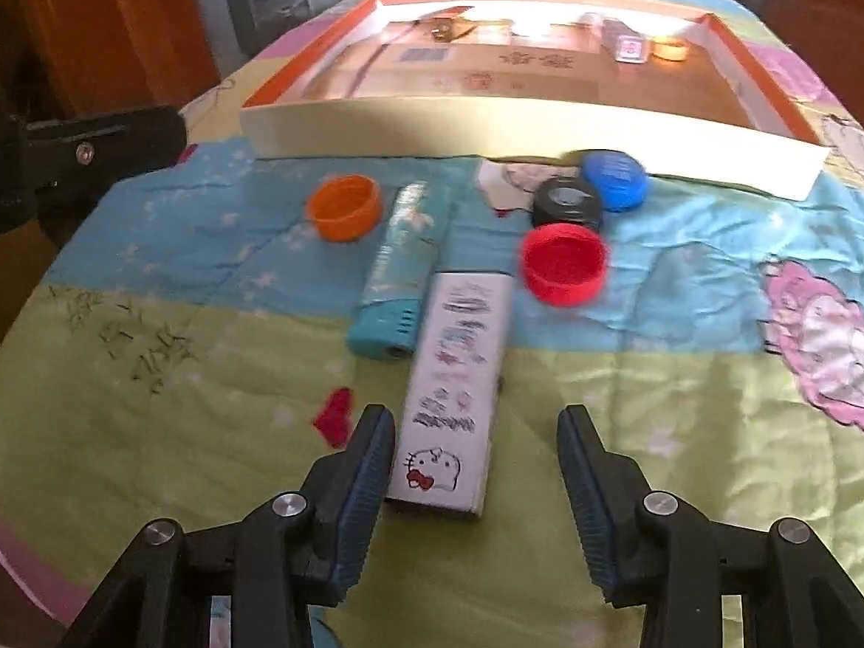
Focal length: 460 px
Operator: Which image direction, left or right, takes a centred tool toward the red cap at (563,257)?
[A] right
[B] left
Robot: A
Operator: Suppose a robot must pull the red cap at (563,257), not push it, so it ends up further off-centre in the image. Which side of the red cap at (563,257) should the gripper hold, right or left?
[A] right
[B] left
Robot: A
